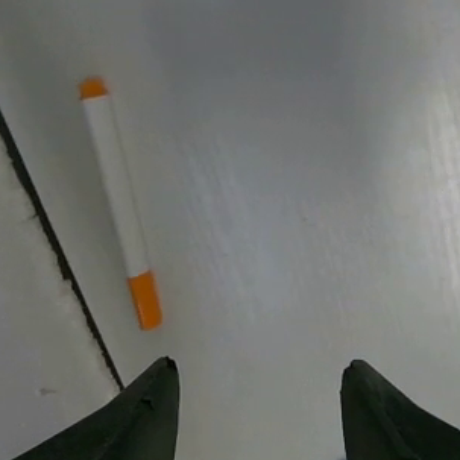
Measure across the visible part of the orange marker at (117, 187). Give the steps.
Actual size ≈ 12.3 cm
Endpoints: (90, 80), (154, 327)
Apparent size = √((154 - 90)² + (327 - 80)²) = 255 px
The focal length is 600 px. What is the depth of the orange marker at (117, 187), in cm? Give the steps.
Distance = focal length · actual size / apparent size = 600 · 12.3 / 255 = 28.9 cm
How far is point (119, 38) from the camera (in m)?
0.26
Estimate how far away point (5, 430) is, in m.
0.35
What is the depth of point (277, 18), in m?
0.24
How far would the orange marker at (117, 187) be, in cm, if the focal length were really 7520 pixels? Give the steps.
Distance = focal length · actual size / apparent size = 7520 · 12.3 / 255 = 362.7 cm
